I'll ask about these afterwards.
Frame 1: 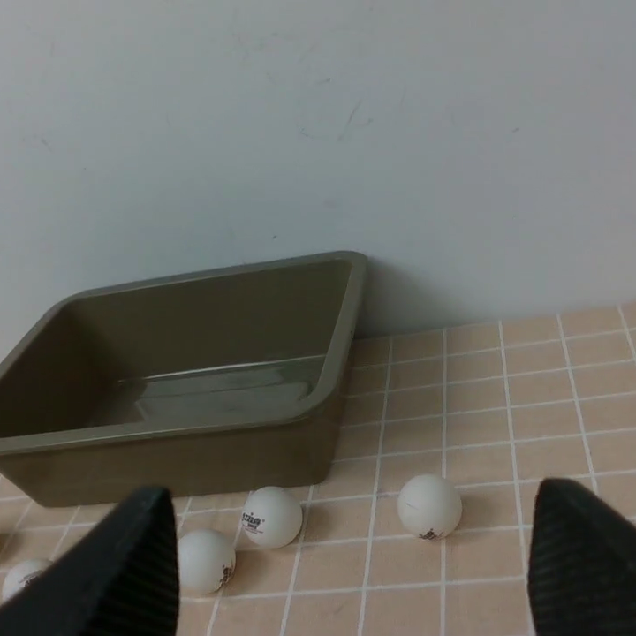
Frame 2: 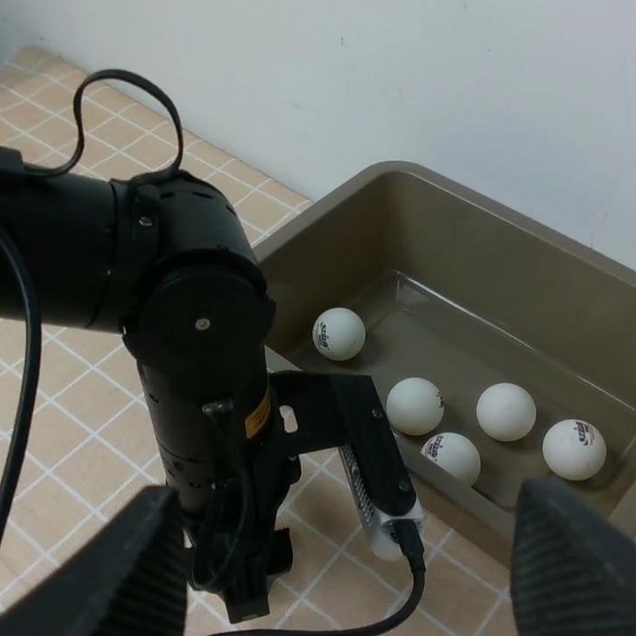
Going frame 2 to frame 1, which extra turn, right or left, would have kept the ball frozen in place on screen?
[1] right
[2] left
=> [2] left
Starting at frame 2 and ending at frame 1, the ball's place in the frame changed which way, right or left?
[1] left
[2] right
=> [1] left
